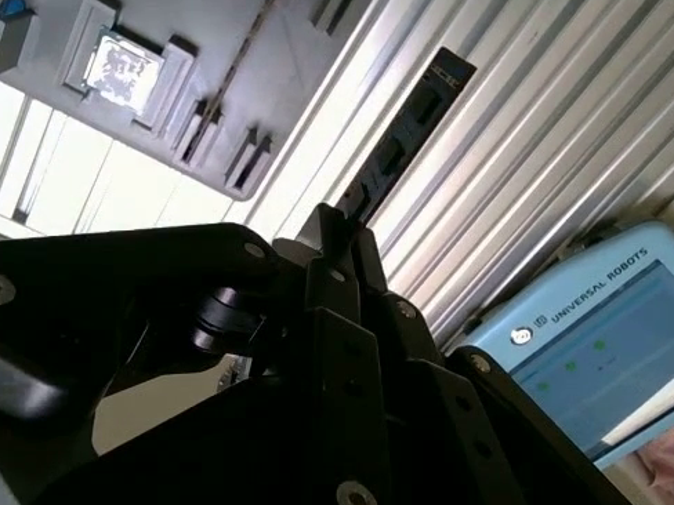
The distance from the camera to the spot at pixel [76, 119] is 33.1 cm.
The depth of the spot at pixel [624, 195] is 40.5 cm.
Going straight from the spot at pixel [579, 206] to the spot at pixel [14, 489] covers 41.1 cm.
The direct distance between the spot at pixel [76, 119] and the spot at pixel [228, 348] works out to 28.6 cm.
The spot at pixel [325, 258] has a depth from the camera of 12.5 cm.
In the depth comparison of the spot at pixel [228, 348] and the spot at pixel [579, 278], the closer one is the spot at pixel [228, 348].
Going straight from the spot at pixel [624, 195] to the spot at pixel [579, 278] covers 7.2 cm.
Checking the spot at pixel [579, 206] against the spot at pixel [14, 489], the farther from the camera turns out to be the spot at pixel [579, 206].
